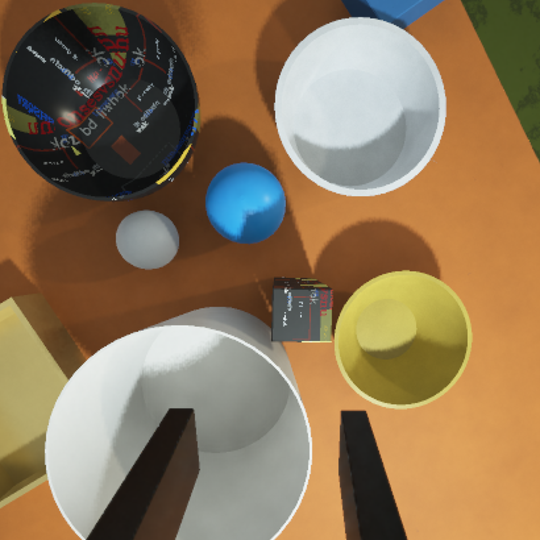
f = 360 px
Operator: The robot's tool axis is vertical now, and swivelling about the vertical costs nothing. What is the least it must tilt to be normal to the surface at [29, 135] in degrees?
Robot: 77
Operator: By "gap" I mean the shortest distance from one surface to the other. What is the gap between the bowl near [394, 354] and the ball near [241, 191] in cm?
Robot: 7.1
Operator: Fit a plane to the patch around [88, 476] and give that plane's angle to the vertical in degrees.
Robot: 3
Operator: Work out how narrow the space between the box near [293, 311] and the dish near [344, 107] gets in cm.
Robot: 6.2
